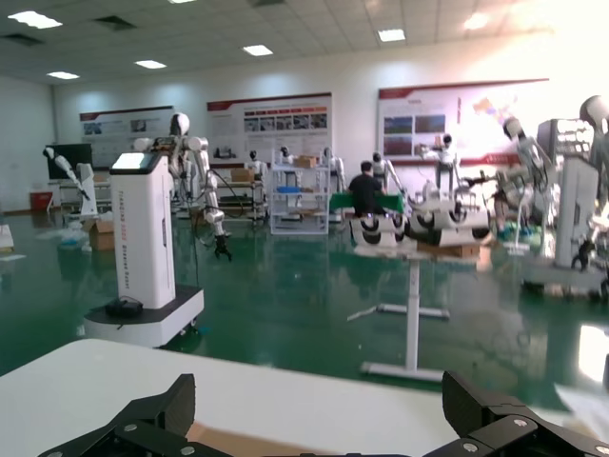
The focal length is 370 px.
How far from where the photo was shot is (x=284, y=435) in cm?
55.8

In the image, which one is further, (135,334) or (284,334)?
(284,334)

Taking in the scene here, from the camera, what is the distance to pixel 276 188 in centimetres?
597.0

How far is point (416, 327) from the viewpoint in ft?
6.051

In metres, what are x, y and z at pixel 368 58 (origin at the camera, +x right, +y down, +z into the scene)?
(1.046, -2.870, 6.205)

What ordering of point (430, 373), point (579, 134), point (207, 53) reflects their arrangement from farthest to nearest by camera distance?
point (207, 53) → point (579, 134) → point (430, 373)

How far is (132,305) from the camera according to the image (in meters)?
2.149

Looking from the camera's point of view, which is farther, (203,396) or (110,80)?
(110,80)

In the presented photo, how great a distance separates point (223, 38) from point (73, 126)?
3.758 metres

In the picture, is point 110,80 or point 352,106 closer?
point 352,106

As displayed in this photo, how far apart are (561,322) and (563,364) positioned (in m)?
0.649

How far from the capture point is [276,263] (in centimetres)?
434.8

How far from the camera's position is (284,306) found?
2.977m

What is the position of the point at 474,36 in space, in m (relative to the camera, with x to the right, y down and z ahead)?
(2.566, -2.953, 5.630)

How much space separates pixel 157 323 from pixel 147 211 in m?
0.644

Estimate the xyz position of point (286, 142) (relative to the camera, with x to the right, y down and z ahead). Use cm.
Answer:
(-34.4, -156.4, 664.9)

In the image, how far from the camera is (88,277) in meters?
3.928

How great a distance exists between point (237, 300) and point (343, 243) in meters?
2.622

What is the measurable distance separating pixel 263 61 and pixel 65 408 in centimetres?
684.5

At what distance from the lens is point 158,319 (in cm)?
207.9

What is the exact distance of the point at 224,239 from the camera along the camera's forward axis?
276.6cm

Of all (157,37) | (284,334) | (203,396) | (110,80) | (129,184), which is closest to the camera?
(203,396)

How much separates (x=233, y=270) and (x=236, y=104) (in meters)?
3.922
